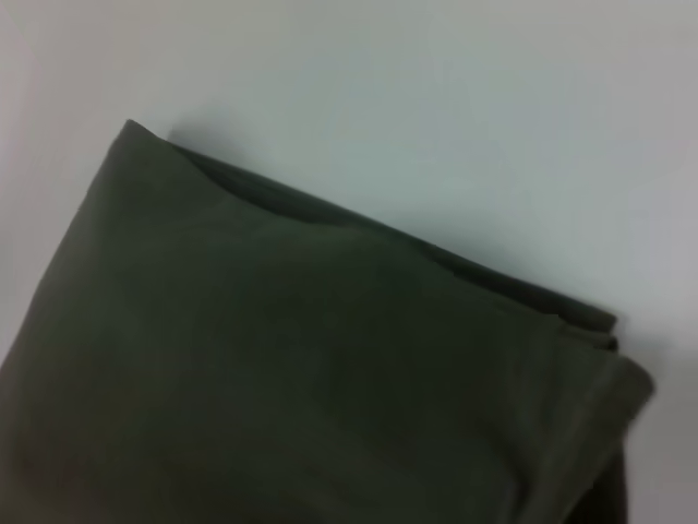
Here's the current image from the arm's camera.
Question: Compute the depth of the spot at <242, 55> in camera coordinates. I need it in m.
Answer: Somewhere near 0.333 meters.

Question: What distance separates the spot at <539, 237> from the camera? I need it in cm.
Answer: Roughly 24.8 centimeters from the viewpoint.

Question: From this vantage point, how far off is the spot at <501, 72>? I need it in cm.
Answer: Approximately 27.0 centimeters.

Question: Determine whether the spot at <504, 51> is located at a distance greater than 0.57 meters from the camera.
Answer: No

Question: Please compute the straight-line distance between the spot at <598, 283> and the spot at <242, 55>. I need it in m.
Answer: Around 0.206 meters, point to point.

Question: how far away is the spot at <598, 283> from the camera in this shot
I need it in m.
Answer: The camera is 0.236 meters from the spot at <598, 283>.

